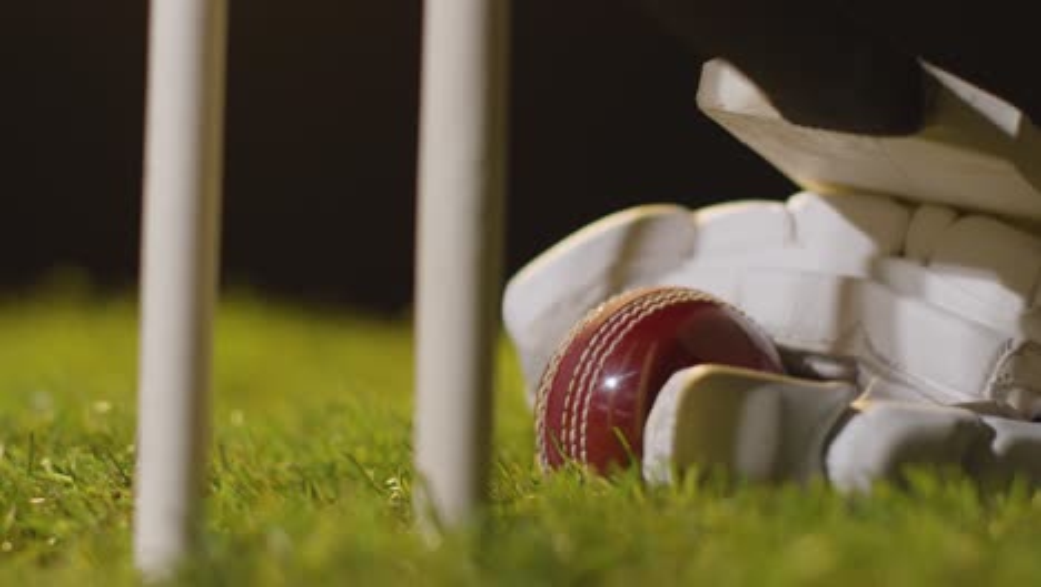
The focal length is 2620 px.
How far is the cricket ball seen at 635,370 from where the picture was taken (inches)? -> 29.3
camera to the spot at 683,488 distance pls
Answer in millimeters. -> 685
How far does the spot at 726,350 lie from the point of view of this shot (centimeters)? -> 75.9
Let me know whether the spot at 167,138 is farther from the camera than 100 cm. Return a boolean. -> False
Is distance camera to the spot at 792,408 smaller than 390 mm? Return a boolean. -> False
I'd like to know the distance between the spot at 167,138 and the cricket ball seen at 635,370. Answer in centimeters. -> 16.3
